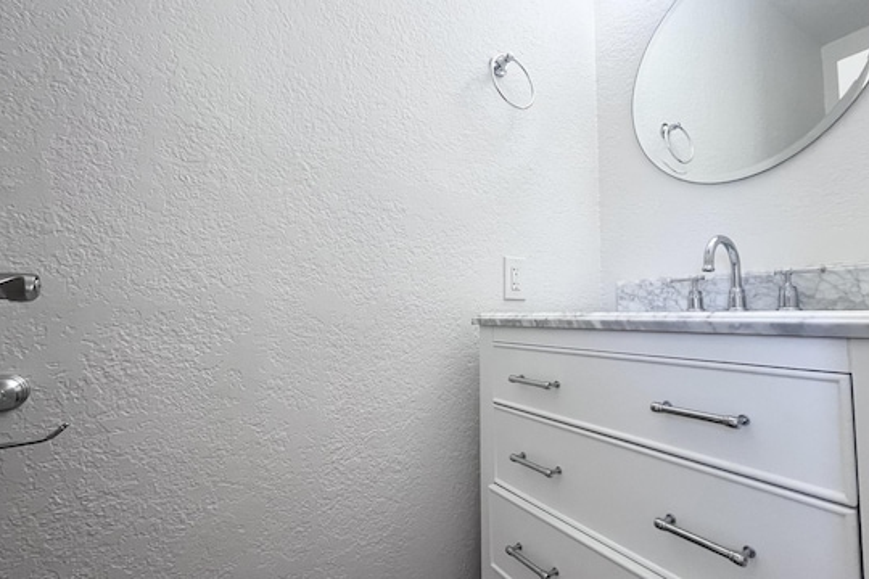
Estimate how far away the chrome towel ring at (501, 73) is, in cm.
133.8
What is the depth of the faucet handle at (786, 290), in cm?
100.6
